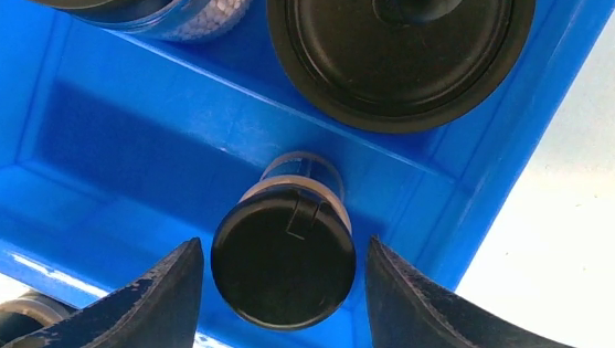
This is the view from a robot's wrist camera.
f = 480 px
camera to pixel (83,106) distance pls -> 9.1 inches
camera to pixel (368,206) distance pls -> 9.2 inches
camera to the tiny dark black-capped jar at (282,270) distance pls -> 5.1 inches
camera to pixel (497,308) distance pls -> 9.7 inches
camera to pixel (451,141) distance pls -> 7.5 inches
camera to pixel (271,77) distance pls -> 8.7 inches
